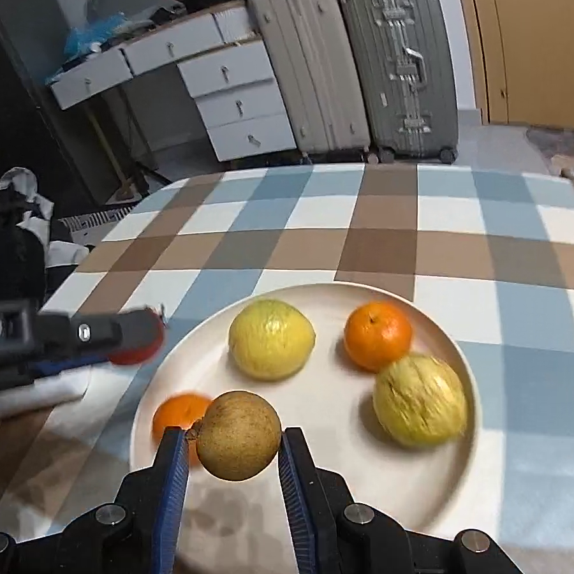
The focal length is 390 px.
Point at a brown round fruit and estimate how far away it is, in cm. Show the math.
Location: (238, 435)
Opposite edges: (208, 472), (266, 401)
Size in pixels = sqrt((266 - 208)**2 + (472 - 401)**2) = 92 px
True size ~ 3.1 cm
Distance = focal length * true size / size in pixels = 390 * 3.1 / 92 = 13.1 cm
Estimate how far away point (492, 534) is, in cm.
14.8
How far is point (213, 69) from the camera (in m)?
1.216
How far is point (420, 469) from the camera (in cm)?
18.2
